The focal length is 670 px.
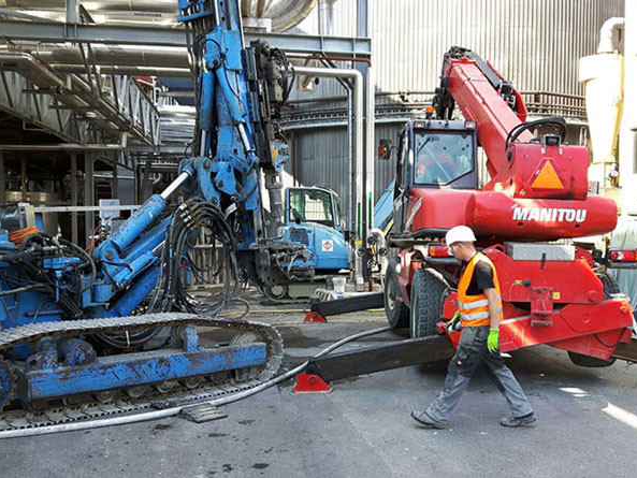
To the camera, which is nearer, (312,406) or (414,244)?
(312,406)

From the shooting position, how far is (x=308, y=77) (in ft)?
51.9

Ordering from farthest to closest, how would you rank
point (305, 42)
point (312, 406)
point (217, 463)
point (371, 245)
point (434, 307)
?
1. point (371, 245)
2. point (305, 42)
3. point (434, 307)
4. point (312, 406)
5. point (217, 463)

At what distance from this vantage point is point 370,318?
11.9m

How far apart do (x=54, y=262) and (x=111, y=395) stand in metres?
1.32

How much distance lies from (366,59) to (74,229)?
378 inches

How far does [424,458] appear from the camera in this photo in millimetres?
4778

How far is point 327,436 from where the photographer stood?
208 inches

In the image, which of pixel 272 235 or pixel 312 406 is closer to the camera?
pixel 312 406

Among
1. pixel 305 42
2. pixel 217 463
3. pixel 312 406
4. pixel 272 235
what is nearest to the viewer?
pixel 217 463

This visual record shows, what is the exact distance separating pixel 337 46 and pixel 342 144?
953 cm

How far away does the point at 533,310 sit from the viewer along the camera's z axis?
616 cm

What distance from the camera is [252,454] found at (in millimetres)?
4924

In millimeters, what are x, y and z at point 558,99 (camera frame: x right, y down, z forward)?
(7592, -4429, 20712)

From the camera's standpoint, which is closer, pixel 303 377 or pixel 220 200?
pixel 303 377

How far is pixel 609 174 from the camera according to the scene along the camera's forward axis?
1330 cm

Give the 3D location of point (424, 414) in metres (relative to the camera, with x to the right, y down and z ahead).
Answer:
(0.88, 1.45, 5.46)

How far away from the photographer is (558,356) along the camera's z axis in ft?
27.0

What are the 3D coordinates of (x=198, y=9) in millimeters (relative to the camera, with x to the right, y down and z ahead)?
(-1478, -2833, 8288)

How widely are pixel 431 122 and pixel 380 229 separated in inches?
331

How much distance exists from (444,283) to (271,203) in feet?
8.40

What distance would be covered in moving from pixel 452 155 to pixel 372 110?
628cm

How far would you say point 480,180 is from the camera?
9.17 m
